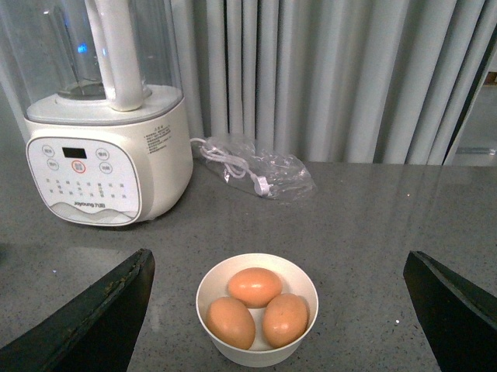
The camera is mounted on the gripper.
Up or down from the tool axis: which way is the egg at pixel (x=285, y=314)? Down
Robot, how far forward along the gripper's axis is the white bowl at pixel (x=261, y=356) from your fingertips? 7.9 cm
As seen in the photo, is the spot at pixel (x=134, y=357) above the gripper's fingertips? No
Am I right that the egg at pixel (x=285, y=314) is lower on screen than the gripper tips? Yes
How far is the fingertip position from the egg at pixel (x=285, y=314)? 20.8 cm
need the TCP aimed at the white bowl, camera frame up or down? Down
